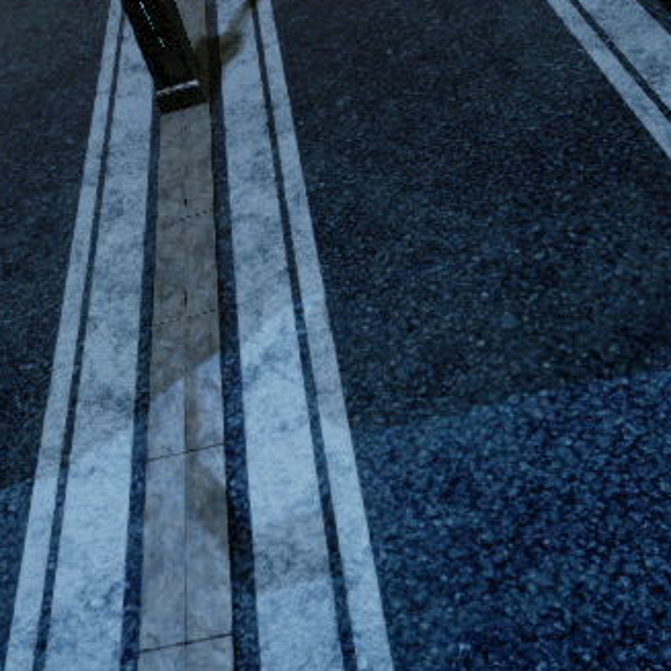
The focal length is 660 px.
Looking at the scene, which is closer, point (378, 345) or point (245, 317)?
point (378, 345)

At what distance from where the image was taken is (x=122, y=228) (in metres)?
6.09

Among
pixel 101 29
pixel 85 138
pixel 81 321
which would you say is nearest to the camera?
pixel 81 321

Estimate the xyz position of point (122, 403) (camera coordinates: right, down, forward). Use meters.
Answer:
(-1.59, 0.51, 4.77)

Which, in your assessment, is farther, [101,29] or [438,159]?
[101,29]

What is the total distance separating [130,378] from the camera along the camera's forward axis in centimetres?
492

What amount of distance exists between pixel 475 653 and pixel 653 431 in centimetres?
165

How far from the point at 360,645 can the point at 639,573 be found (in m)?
1.49

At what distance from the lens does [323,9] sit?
805 centimetres

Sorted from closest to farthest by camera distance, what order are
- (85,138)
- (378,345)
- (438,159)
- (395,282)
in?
1. (378,345)
2. (395,282)
3. (438,159)
4. (85,138)

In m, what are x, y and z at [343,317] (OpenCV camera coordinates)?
(0.05, -0.12, 4.88)

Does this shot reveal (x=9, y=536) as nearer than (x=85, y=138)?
Yes

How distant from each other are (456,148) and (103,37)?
5540mm

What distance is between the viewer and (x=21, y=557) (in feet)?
13.4

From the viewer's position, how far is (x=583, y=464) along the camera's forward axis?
3.80m

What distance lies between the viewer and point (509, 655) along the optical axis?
10.6 feet

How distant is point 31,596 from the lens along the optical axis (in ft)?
12.7

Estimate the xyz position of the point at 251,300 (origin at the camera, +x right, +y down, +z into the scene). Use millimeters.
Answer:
(-677, -260, 5193)

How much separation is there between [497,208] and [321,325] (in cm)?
171

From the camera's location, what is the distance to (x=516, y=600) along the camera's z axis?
3.39 meters

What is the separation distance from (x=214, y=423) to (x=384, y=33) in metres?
5.03

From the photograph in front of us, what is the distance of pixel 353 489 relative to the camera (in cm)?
396

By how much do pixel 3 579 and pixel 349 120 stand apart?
4921 millimetres
